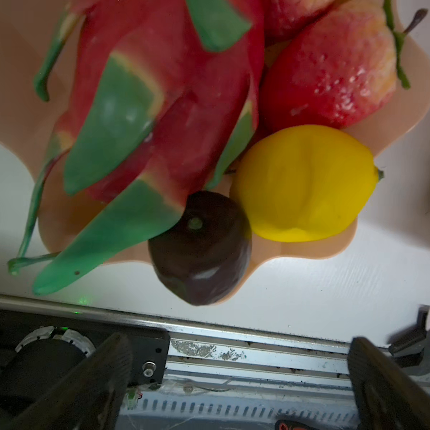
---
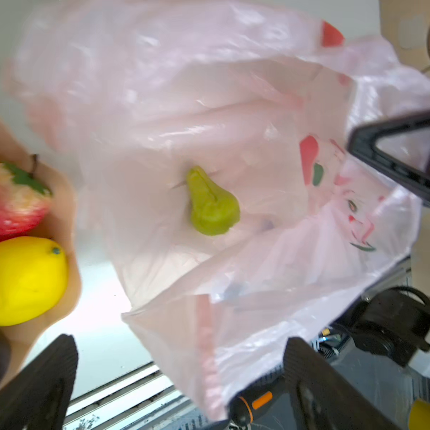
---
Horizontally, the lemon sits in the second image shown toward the left.
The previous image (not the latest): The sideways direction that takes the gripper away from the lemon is left.
